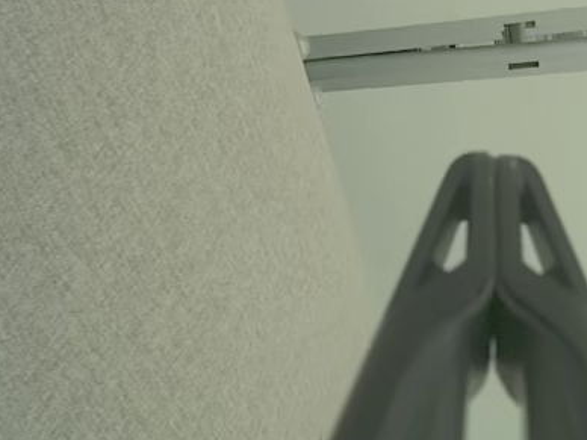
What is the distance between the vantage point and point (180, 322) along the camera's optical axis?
0.308 meters

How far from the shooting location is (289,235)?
0.414 metres

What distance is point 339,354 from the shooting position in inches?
18.85

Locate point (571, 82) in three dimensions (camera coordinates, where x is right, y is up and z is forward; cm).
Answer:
(31.0, 15.4, 78.5)

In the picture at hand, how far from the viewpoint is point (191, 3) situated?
12.77 inches

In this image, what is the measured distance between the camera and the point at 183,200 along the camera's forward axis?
312 millimetres

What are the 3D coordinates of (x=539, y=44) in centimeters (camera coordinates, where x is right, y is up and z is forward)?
(26.7, 19.3, 76.9)

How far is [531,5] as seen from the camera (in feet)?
2.440

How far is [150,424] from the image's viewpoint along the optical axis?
11.36 inches

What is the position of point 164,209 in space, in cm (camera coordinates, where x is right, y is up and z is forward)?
(-4.7, 0.5, 29.9)

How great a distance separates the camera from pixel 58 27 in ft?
0.814

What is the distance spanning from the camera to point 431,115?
861mm

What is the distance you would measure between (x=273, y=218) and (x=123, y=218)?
0.128 metres
